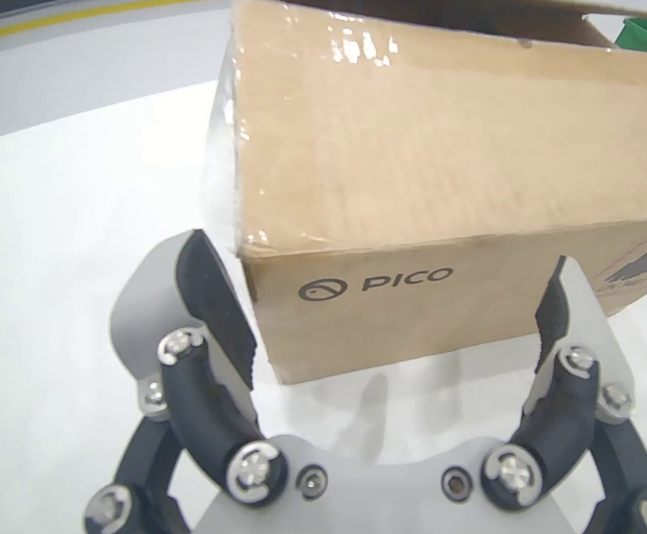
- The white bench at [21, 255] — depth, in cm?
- 30.0cm
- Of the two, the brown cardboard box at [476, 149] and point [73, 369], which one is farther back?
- point [73, 369]
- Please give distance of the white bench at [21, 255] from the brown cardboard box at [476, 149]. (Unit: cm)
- 34.5cm
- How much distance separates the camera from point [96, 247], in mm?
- 306mm
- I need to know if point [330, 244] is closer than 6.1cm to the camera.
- no
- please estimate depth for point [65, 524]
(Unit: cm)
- 21.4cm
